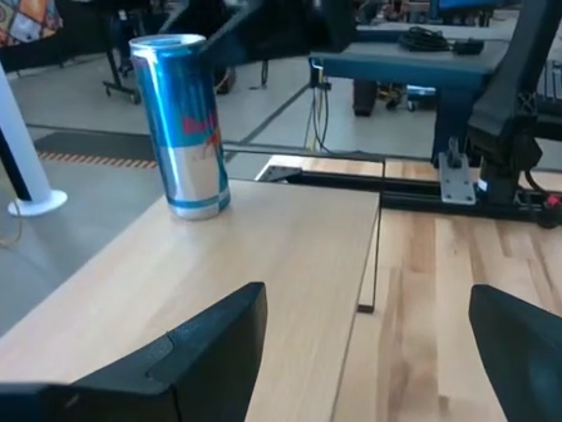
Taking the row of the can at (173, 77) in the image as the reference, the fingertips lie below it.
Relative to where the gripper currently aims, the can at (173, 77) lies 118 mm left and 59 mm up.
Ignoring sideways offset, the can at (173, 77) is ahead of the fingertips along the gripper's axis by 196 mm.
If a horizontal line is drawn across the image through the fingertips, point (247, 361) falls below it.
